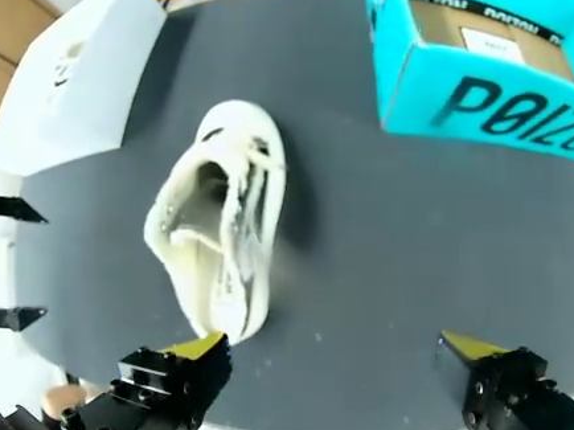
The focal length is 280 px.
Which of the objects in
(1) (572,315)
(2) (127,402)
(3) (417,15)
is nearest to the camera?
(2) (127,402)

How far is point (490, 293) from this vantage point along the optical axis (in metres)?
0.25

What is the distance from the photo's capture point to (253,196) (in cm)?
26.0

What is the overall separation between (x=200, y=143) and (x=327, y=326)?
22.7 centimetres

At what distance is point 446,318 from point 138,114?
50.9 cm

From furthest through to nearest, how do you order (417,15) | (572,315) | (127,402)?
(417,15)
(572,315)
(127,402)

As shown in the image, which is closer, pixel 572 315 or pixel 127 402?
pixel 127 402

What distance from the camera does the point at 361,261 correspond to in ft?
0.94

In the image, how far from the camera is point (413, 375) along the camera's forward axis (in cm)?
25.5

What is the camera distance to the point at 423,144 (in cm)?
29.1

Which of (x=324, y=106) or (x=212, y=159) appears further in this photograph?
(x=324, y=106)

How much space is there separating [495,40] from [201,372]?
537mm

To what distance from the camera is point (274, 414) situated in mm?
277

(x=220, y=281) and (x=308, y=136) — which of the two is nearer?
(x=220, y=281)

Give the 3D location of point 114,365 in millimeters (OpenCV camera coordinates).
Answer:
(-282, 219, 328)

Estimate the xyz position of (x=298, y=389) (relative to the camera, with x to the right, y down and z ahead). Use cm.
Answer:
(0.6, 19.9, 27.7)

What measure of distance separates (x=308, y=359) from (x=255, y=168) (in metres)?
0.21

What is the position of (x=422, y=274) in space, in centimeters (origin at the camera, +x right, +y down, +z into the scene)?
(14.4, 6.3, 27.1)

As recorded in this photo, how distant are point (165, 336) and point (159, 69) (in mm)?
402

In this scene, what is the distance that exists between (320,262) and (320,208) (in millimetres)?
58

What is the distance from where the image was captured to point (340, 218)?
11.66 inches

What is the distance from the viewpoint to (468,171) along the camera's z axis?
0.907ft

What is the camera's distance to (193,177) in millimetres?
259
